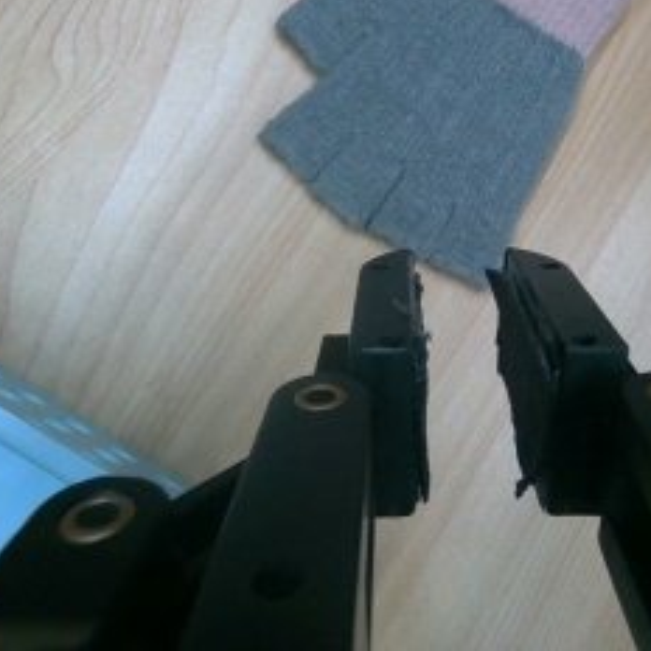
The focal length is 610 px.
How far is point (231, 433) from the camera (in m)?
0.194
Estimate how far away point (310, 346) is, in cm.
20.3
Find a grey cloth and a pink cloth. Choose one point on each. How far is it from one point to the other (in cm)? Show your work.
Grey cloth: at (416, 138), depth ≈ 21.8 cm
Pink cloth: at (573, 7), depth ≈ 24.4 cm
Gap across the image ≈ 8.8 cm
Depth gap = 24.4 − 21.8 = 2.6 cm
Distance = √(gap across the image² + depth gap²) = √(8.8² + 2.6²) = 9.2 cm
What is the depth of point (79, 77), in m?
0.207
